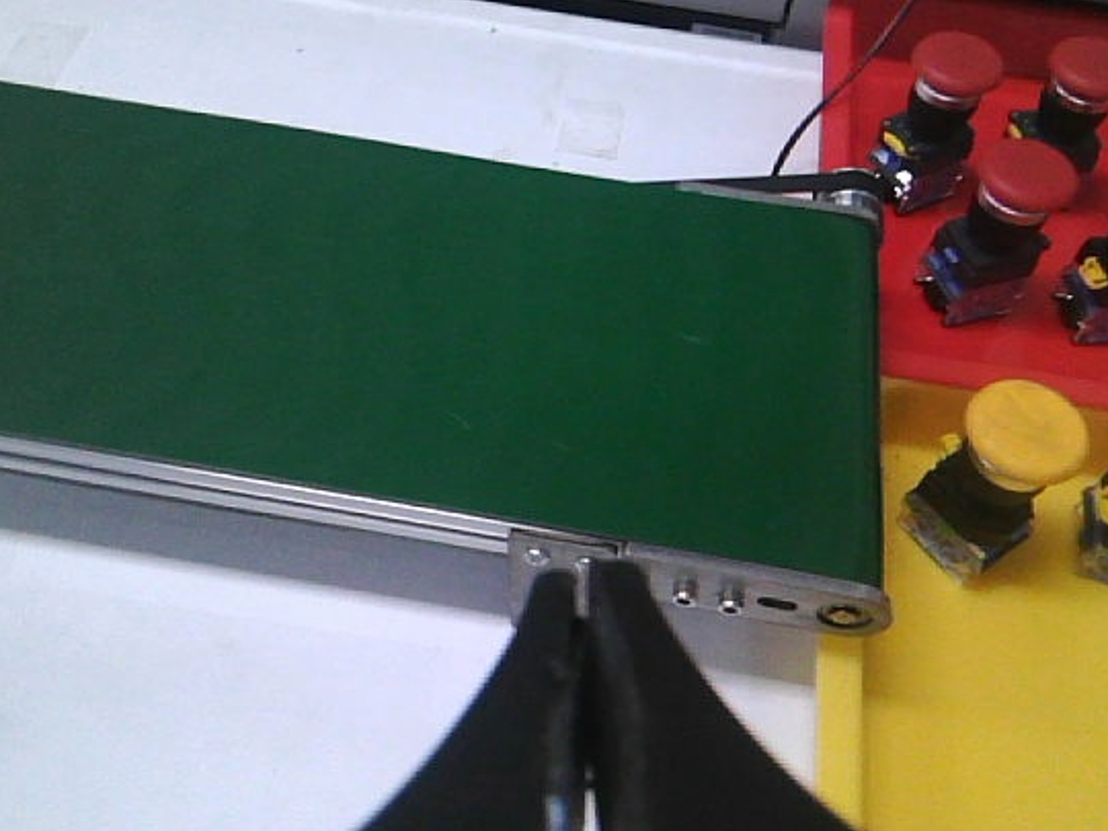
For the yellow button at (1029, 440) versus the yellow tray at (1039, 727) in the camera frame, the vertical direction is up.
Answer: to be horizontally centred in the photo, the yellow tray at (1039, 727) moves left.
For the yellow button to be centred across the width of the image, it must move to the left.
